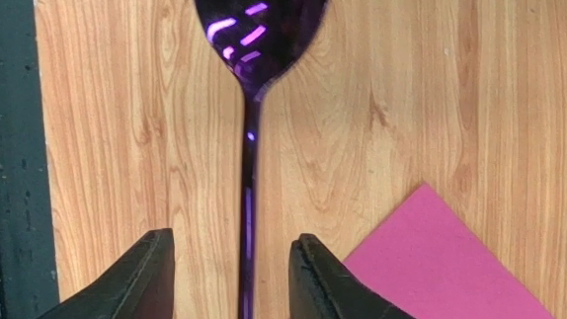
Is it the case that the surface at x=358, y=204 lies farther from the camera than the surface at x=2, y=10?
yep
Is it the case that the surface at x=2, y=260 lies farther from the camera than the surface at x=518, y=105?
nope
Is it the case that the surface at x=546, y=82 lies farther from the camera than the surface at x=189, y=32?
yep
